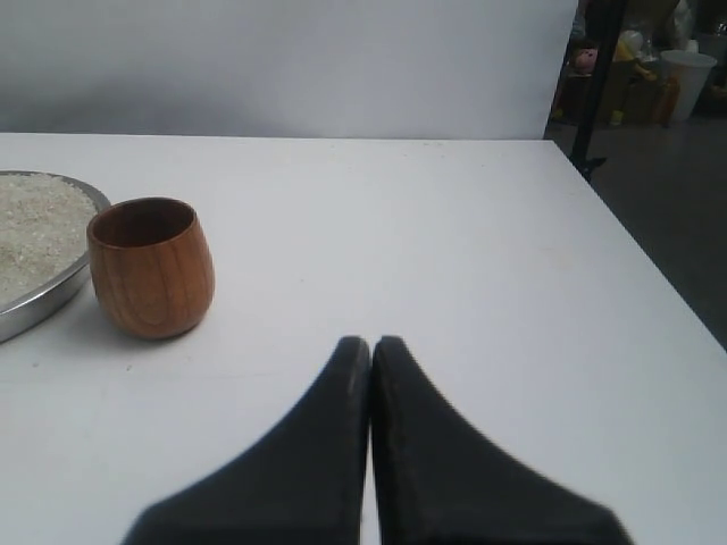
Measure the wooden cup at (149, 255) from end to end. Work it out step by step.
True span ~ 9.5 cm
Edge pixels: (139, 199), (164, 337)
Span in the image = sqrt((164 - 139)**2 + (337 - 199)**2) = 140 px
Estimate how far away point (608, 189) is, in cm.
246.4
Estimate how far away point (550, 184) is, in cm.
61.0
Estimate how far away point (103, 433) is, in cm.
31.6
